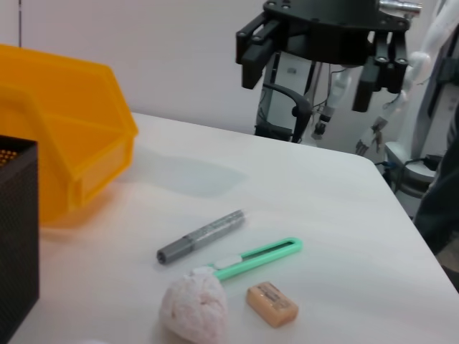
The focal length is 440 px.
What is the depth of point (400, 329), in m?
0.32
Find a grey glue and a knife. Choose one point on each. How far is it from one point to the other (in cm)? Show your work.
Grey glue: at (201, 237), depth ≈ 37.2 cm
Knife: at (258, 259), depth ≈ 35.8 cm
Offset in the image plane ≈ 5.0 cm
Depth offset = 37.2 - 35.8 = 1.4 cm
Total distance = sqrt(offset in the image plane^2 + depth offset^2) = sqrt(5.0^2 + 1.4^2) = 5.2 cm
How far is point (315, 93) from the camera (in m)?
2.48
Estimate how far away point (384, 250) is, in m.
0.43
